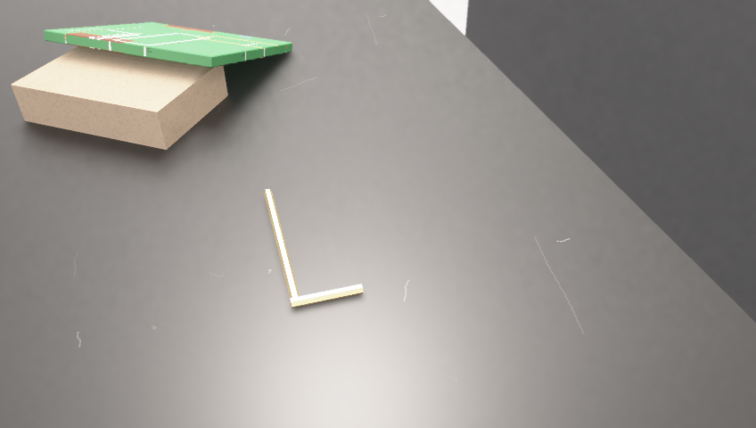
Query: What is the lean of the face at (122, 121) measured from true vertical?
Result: 0°
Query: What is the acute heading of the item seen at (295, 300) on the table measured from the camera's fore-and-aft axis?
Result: 16°
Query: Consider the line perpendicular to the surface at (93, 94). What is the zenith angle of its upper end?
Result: 0°
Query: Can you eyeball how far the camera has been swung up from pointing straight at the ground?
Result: 52°
